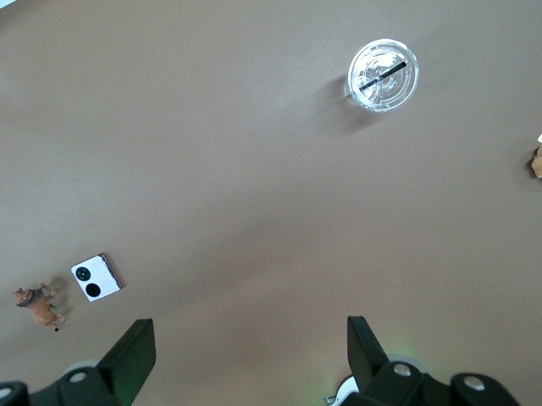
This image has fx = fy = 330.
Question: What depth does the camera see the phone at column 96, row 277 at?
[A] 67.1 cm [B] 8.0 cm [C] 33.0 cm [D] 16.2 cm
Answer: A

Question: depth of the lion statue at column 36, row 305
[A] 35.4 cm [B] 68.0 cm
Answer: B

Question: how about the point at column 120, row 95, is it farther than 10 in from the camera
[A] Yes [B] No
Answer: A

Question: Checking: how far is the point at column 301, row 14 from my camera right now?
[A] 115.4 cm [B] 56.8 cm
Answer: B

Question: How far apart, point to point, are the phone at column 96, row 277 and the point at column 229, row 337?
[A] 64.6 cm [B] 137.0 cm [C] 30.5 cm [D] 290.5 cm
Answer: C

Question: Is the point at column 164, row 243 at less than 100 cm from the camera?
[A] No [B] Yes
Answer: B

